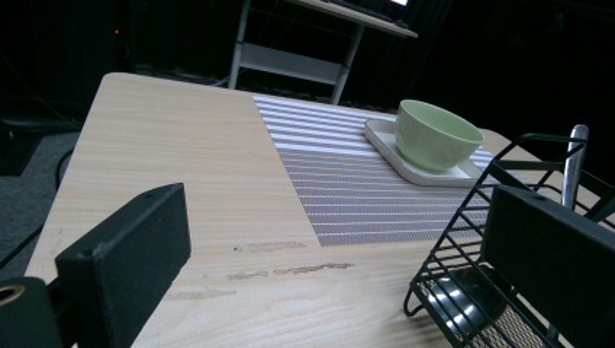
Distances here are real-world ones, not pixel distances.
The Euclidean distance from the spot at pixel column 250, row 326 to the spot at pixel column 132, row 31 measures 1503mm.
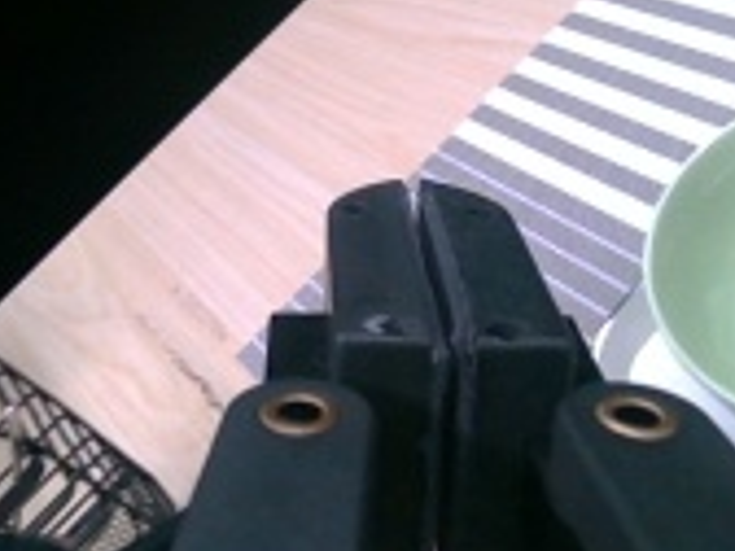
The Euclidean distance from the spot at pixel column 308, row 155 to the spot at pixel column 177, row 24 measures 793mm.
